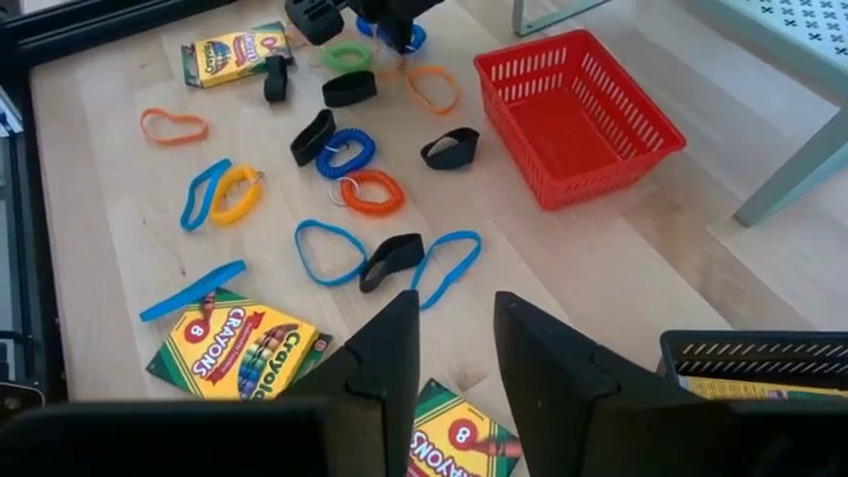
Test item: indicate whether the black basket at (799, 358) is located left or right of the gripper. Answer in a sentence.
In this image, the black basket at (799, 358) sits on the gripper's right.
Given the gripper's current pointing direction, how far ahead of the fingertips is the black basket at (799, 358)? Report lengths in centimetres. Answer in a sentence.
Projected onto the approach axis, the distance from the fingertips to the black basket at (799, 358) comes to 11.6 cm.
